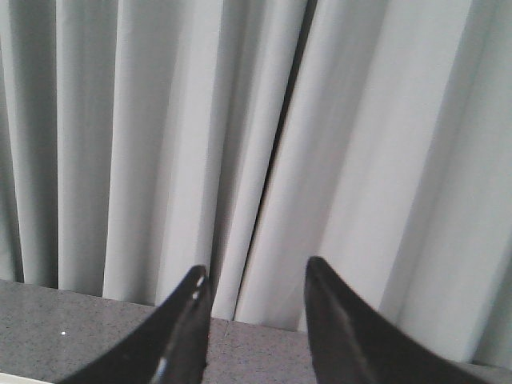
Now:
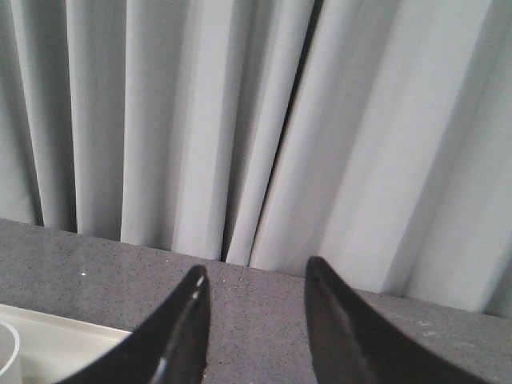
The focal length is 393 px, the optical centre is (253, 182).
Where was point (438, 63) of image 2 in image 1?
[408, 119]
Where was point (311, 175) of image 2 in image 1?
[294, 226]
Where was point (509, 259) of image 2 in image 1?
[491, 306]
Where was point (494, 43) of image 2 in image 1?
[459, 101]
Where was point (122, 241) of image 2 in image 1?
[104, 296]
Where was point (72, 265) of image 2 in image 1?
[52, 323]
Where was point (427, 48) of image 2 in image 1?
[397, 106]
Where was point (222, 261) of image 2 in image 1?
hidden
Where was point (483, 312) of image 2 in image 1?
[470, 361]
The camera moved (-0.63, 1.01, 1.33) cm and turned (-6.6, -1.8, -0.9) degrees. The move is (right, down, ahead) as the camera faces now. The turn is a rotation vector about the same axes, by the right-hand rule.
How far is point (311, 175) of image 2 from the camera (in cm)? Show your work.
Same point in image 1: (294, 226)
Lens distortion: small
Without the rotation = (294, 226) rotated by (6.6, 1.8, 0.9) degrees = (306, 181)
Disparity in y = 181 - 175 = 6 px, too small to triangulate
Estimated depth: about 63.8 cm
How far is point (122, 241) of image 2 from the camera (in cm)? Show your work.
Same point in image 1: (104, 296)
Lens distortion: small
Without the rotation = (104, 296) rotated by (6.6, 1.8, 0.9) degrees = (120, 245)
Disparity in y = 245 - 241 = 4 px, too small to triangulate
Estimated depth: about 72.7 cm
